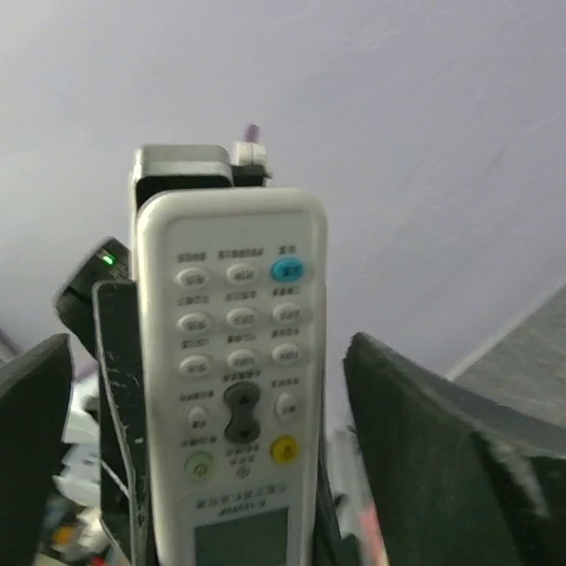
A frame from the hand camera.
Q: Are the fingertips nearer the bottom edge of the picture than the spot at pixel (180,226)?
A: Yes
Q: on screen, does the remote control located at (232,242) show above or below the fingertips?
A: Above
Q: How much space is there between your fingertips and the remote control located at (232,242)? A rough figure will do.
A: Approx. 4 centimeters
